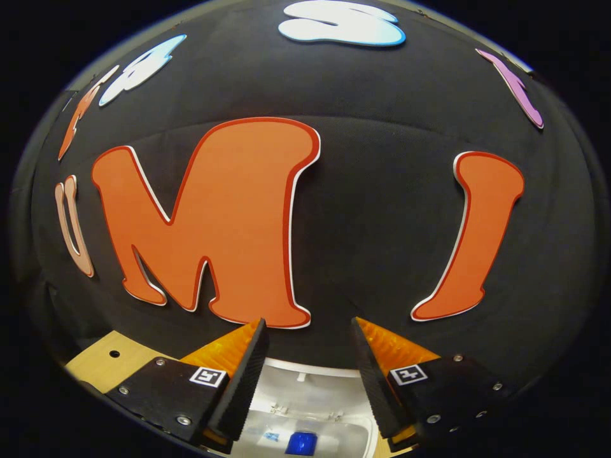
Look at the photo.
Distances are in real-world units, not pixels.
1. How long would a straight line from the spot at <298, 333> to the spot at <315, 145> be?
I'd say 0.276 metres.
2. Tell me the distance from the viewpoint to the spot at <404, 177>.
Somewhere near 0.189 metres.
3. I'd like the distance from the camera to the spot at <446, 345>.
It's roughly 0.277 metres from the lens.
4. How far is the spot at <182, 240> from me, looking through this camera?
Depth: 0.212 metres.
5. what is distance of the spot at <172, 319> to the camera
About 0.278 metres from the camera.
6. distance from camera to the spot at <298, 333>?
It's roughly 0.263 metres from the lens.
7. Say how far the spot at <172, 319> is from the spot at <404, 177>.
roughly 0.432 metres
